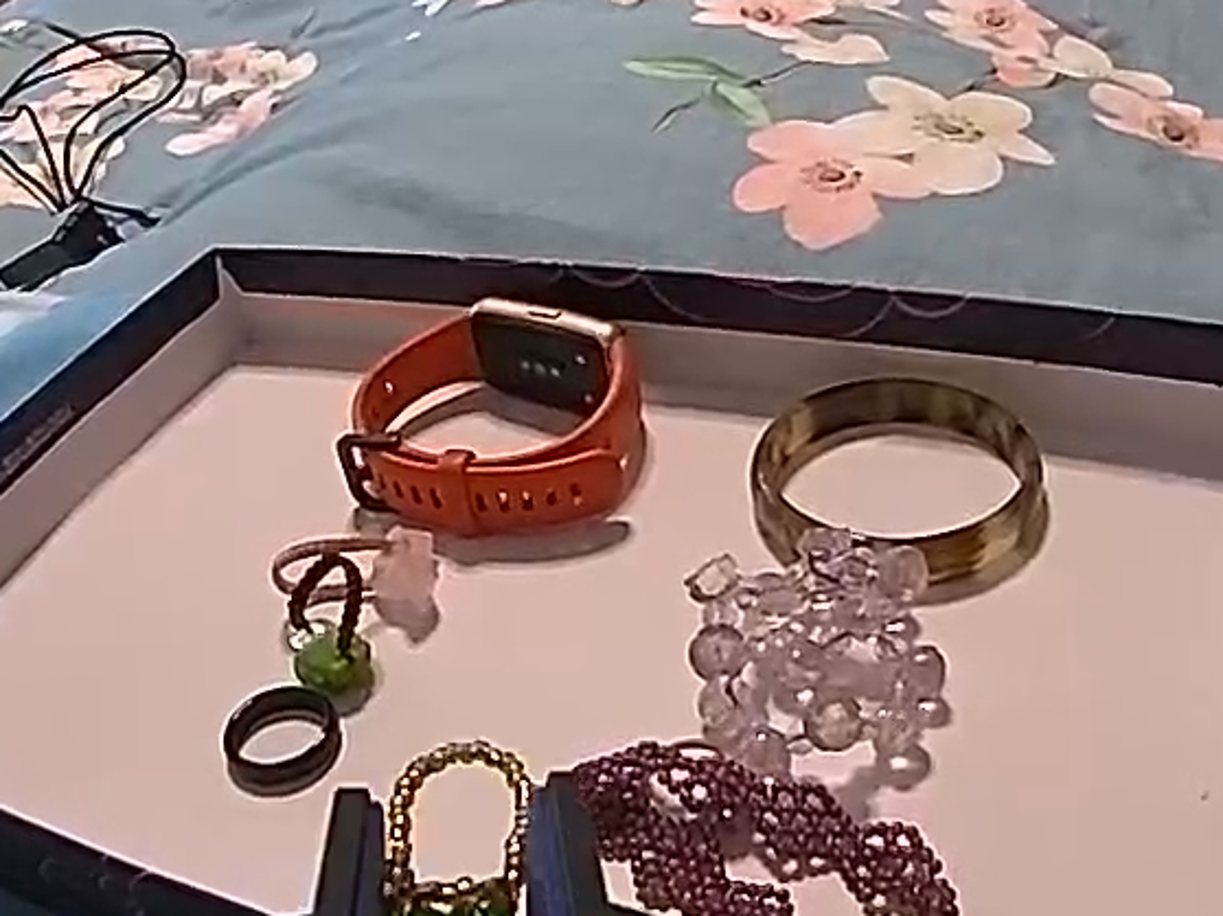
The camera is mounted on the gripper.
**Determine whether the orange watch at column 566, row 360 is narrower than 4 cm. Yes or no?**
No

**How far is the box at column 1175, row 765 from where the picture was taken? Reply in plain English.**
Somewhere near 20.2 cm.

